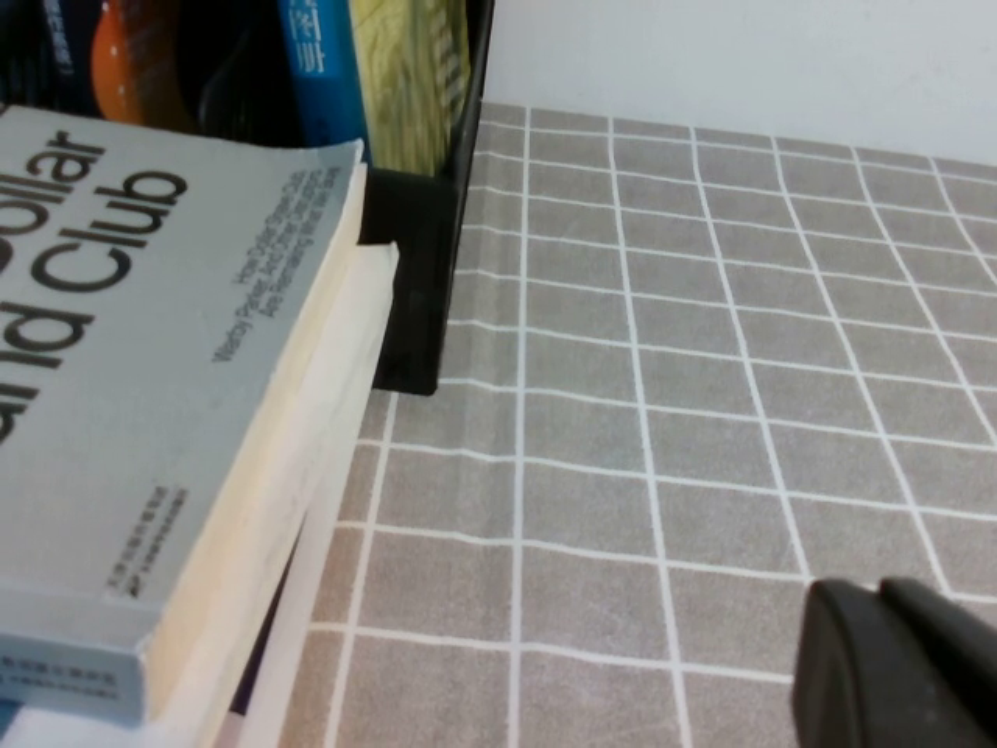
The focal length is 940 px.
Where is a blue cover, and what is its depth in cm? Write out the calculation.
Position in the image: (317, 24)
Edge pixels: (292, 75), (355, 66)
Span in pixels = √((355 − 292)² + (75 − 66)²) = 64 px
Physical span ≈ 2.3 cm
Depth = focal length × physical span ÷ span in pixels = 940 × 2.3 ÷ 64 = 33.8 cm
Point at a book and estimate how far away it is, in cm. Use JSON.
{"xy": [175, 265], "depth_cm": 24.3}
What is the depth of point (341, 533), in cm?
30.9
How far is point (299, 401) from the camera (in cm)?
24.2
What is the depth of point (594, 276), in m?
0.448
